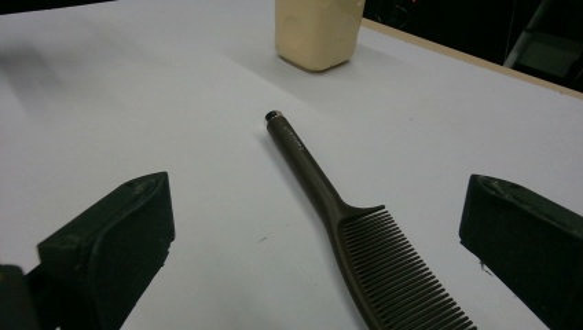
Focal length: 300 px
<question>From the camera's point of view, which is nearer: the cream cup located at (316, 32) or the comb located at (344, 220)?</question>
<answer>comb</answer>
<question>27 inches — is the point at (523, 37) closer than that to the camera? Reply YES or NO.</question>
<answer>NO</answer>
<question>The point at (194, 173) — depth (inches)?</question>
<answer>8.8</answer>
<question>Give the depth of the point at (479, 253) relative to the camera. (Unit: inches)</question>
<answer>3.3</answer>
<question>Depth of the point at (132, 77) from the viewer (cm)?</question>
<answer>32.7</answer>
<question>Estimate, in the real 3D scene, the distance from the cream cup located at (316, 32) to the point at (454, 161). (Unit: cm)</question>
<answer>18.8</answer>
